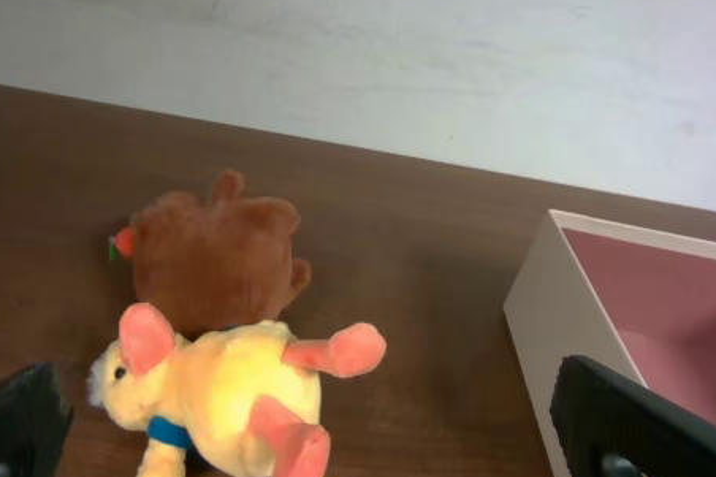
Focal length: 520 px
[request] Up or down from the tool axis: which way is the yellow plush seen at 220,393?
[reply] down
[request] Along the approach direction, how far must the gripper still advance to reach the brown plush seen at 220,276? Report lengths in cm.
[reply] about 17.0 centimeters
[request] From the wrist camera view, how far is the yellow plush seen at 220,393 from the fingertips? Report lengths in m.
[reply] about 0.138 meters
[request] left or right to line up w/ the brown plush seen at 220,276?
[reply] left
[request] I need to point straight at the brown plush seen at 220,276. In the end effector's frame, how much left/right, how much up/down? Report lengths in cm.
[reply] left: 5.2 centimeters, down: 9.2 centimeters
